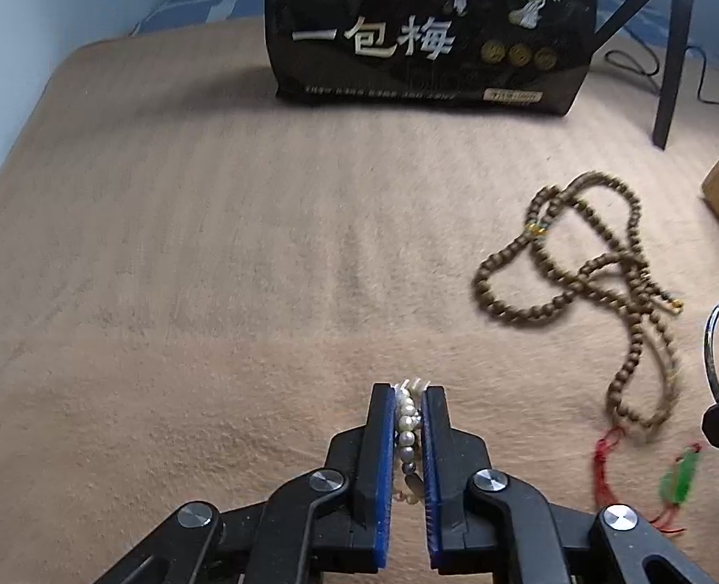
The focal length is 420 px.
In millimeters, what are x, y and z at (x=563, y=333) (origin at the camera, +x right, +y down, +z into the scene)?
(100, 21, 191)

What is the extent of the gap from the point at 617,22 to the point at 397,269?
341 mm

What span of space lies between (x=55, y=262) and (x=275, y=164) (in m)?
0.158

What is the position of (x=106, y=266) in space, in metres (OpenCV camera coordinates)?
(-0.148, -0.014, 0.215)

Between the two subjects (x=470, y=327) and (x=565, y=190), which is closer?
(x=470, y=327)

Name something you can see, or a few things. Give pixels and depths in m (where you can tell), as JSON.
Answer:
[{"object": "black snack bag", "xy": [431, 30], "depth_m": 0.252}, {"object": "pearl strand", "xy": [406, 422]}]

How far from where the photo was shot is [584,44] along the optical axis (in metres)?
0.240

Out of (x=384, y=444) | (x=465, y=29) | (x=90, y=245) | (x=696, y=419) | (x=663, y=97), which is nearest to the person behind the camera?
(x=384, y=444)

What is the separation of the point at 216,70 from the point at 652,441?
41.9cm

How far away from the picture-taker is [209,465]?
0.528 feet

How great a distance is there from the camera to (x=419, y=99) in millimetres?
296

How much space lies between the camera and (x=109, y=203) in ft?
0.792

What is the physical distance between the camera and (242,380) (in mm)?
182

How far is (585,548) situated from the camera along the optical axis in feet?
0.186

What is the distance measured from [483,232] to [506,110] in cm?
13.6

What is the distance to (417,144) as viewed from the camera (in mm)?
266

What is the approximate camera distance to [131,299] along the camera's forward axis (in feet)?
0.667

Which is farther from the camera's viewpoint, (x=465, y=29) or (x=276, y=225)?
(x=465, y=29)
